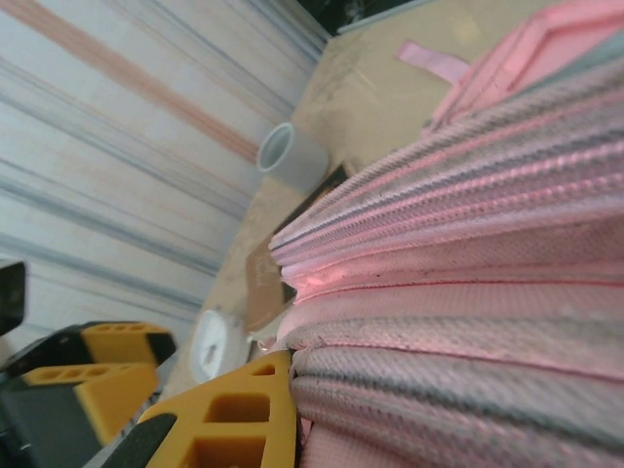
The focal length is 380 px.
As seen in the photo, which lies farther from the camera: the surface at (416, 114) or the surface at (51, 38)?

The surface at (51, 38).

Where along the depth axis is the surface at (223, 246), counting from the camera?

About 71.5 cm.

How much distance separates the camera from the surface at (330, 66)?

About 63.5 cm.

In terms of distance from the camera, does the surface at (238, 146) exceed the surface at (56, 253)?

Yes.

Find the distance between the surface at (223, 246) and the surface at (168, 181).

About 15.4 cm.

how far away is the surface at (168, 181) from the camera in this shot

About 64.1 cm.

